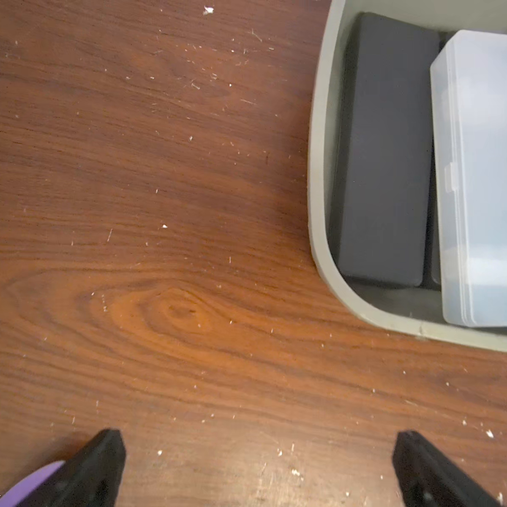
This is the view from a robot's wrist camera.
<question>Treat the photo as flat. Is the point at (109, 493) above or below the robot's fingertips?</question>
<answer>below</answer>
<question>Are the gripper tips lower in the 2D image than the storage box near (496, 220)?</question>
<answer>yes</answer>
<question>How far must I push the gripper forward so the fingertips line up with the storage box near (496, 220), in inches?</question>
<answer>5.2</answer>
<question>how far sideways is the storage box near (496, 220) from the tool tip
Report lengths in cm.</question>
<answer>right: 17.0</answer>
